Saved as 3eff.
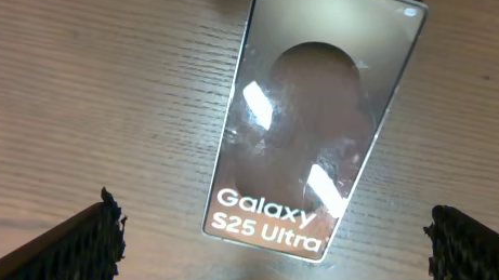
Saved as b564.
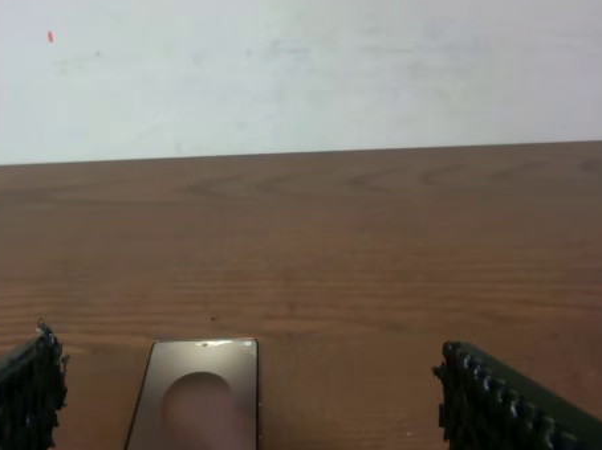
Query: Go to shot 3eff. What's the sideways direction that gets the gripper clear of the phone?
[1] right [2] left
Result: [2]
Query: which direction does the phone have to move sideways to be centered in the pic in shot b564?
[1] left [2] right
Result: [2]
